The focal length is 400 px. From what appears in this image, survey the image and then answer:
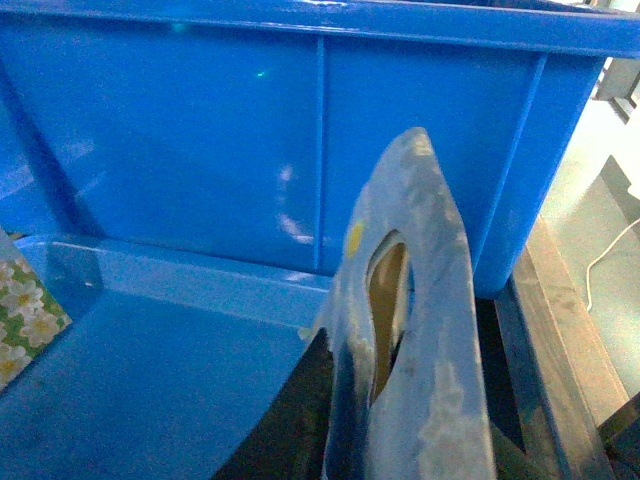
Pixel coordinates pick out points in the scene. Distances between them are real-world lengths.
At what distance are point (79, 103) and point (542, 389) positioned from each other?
0.30m

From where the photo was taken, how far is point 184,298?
11.13 inches

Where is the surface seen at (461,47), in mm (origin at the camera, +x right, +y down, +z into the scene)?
(59, -90, 178)

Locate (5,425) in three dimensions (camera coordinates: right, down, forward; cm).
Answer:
(-17.4, 9.5, 21.5)

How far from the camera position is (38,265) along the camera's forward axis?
0.29 m

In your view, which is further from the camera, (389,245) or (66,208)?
(66,208)

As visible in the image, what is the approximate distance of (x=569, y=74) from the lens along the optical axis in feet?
0.59

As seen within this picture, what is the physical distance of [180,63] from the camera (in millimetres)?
203

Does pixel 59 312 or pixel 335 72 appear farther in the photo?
pixel 59 312

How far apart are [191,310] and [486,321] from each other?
209mm

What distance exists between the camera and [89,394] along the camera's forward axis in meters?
0.23

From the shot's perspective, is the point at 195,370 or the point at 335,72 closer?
the point at 335,72

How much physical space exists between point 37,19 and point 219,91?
96mm

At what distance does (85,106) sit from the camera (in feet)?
0.76

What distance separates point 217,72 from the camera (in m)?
0.20

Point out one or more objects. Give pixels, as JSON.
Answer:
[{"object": "flower gift bag", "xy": [410, 301]}]

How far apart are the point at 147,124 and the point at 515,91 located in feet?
0.65

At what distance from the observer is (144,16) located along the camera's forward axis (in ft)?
0.60
